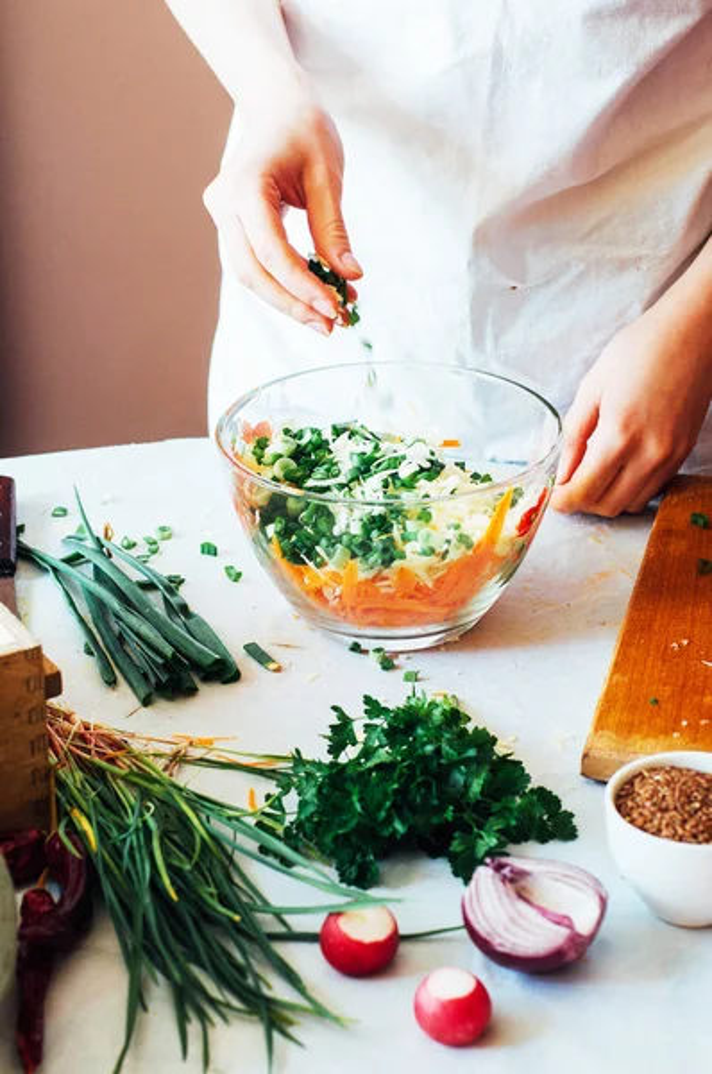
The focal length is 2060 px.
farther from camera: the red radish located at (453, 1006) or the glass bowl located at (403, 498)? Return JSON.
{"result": "glass bowl"}
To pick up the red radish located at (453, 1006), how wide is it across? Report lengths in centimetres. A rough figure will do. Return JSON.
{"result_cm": 4}
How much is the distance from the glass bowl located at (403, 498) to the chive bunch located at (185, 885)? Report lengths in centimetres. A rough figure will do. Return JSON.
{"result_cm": 33}
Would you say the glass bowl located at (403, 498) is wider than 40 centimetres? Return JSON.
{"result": false}
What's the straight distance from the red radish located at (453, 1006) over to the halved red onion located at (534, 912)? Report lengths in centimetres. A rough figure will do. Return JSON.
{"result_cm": 8}
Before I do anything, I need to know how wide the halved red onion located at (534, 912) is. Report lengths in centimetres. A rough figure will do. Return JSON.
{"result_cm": 7}
